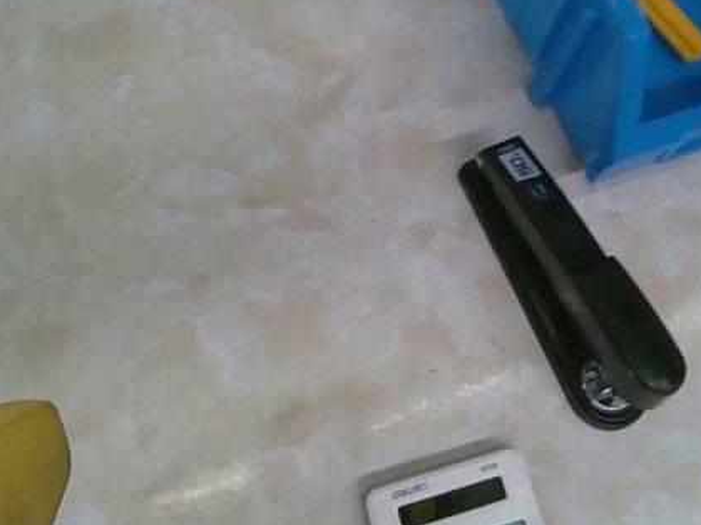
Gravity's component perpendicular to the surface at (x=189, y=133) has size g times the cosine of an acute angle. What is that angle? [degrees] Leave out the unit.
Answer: 0
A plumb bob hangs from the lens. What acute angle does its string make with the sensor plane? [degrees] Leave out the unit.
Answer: 76
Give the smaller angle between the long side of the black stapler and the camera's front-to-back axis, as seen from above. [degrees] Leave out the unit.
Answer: 24
